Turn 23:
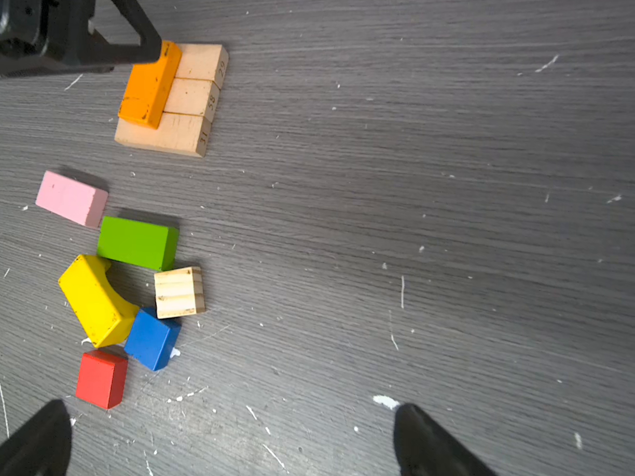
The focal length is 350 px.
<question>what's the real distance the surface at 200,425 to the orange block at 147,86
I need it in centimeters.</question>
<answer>22.0 cm</answer>
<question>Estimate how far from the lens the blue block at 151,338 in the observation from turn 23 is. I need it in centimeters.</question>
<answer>21.6 cm</answer>
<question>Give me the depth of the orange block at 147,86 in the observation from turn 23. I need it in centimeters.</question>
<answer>22.2 cm</answer>
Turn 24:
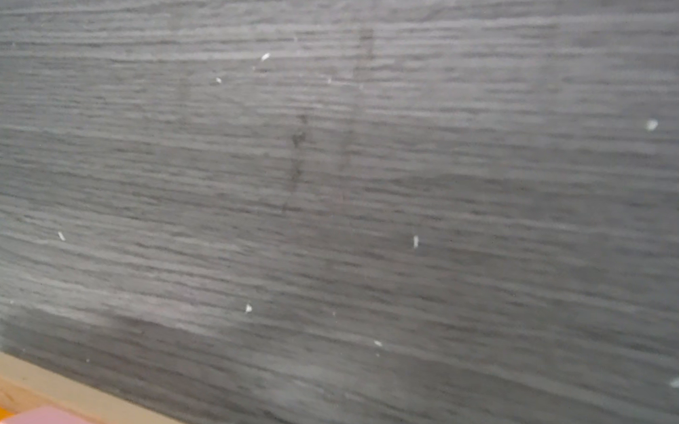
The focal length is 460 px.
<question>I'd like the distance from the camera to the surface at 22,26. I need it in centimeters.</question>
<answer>14.5 cm</answer>
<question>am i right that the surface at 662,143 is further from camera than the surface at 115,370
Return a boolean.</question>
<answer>false</answer>
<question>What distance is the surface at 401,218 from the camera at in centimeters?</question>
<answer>11.0 cm</answer>
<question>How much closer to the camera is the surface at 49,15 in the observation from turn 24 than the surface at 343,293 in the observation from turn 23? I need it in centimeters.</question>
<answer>7.5 cm</answer>
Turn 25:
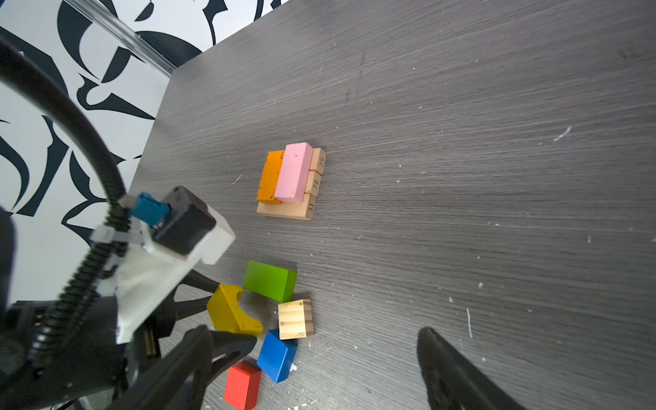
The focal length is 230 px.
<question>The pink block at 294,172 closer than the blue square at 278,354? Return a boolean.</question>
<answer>false</answer>
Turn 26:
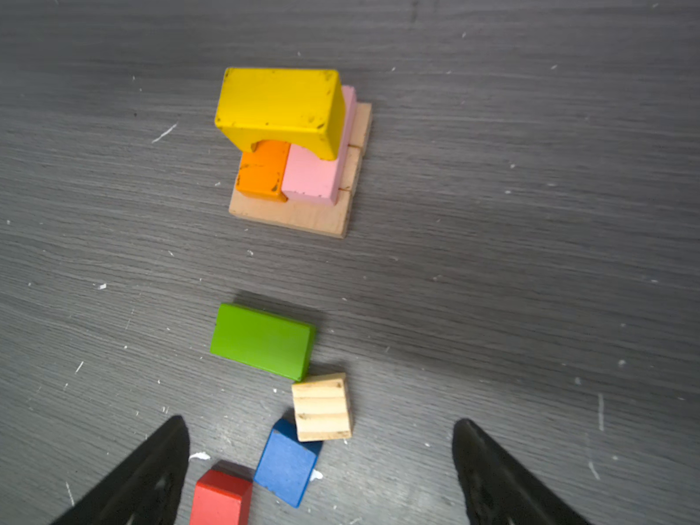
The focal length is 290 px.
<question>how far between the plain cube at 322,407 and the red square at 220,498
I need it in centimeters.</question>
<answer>7.8 cm</answer>
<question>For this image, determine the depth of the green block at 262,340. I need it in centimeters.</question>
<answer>16.8 cm</answer>
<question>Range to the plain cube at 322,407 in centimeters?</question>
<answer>16.1 cm</answer>
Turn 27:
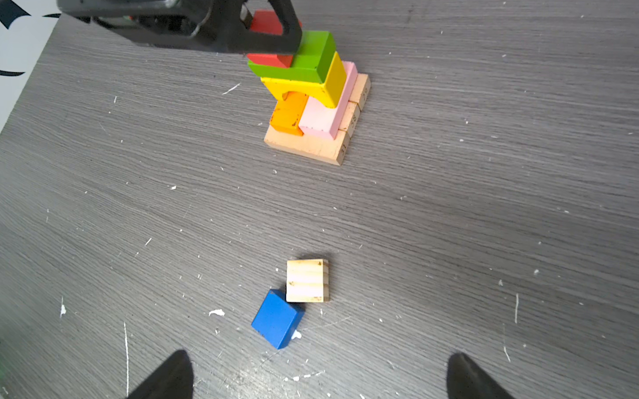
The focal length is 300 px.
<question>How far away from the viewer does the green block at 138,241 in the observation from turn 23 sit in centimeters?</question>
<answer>22.6 cm</answer>
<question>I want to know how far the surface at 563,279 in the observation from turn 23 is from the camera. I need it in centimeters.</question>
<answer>20.4 cm</answer>
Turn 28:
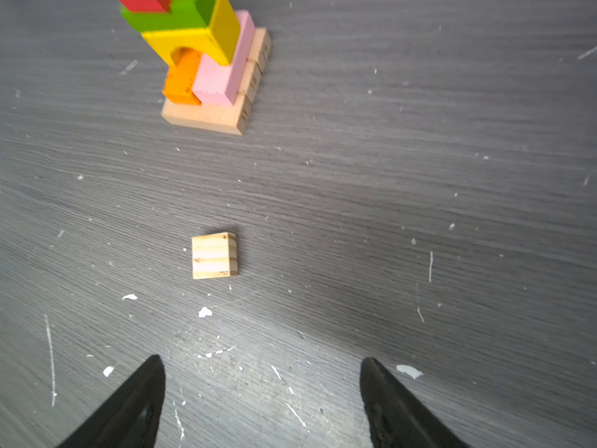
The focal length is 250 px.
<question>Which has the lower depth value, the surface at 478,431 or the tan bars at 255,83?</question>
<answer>the surface at 478,431</answer>
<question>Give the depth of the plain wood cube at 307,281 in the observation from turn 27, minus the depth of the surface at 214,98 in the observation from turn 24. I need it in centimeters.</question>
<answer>9.8 cm</answer>
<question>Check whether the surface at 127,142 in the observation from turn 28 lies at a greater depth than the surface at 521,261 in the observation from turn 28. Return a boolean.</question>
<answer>true</answer>
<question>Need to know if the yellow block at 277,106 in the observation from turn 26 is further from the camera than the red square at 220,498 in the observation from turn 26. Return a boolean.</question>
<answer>false</answer>
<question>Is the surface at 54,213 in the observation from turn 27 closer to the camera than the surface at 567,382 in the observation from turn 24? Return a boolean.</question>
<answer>false</answer>
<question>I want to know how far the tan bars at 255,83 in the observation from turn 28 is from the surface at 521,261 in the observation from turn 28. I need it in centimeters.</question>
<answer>19.8 cm</answer>
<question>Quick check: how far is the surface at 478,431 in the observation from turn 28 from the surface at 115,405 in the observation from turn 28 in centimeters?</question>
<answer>17.1 cm</answer>
